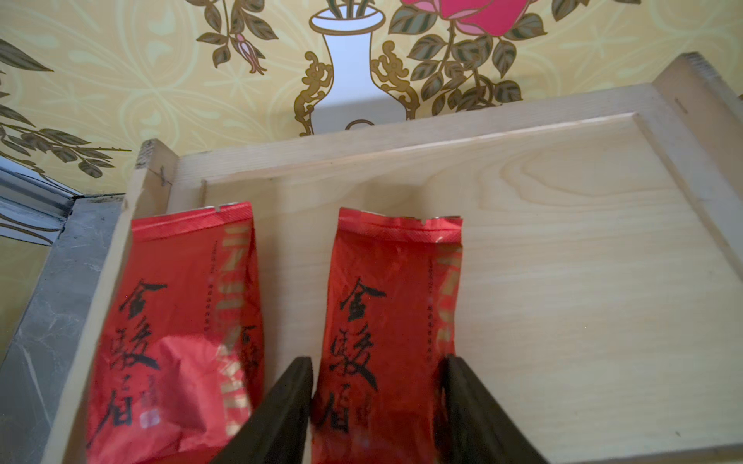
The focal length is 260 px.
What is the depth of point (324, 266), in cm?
13.2
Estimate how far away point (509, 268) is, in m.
0.123
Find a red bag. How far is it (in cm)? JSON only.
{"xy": [377, 406], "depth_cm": 7.4}
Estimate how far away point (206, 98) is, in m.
0.295
